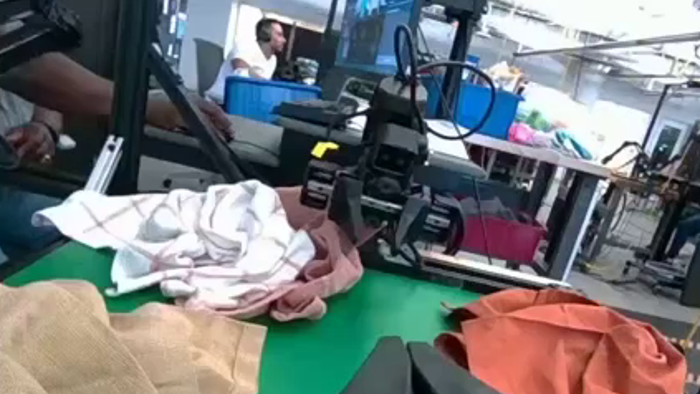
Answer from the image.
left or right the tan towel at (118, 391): Left.
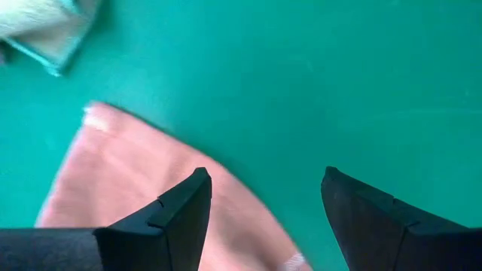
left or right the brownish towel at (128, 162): Left.
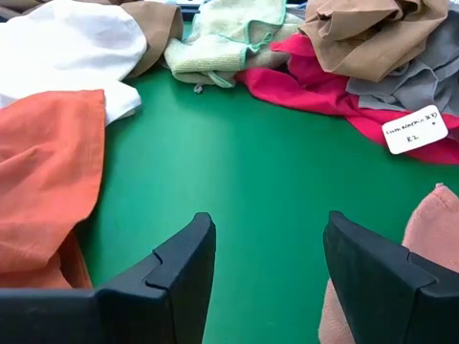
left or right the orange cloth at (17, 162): Left.
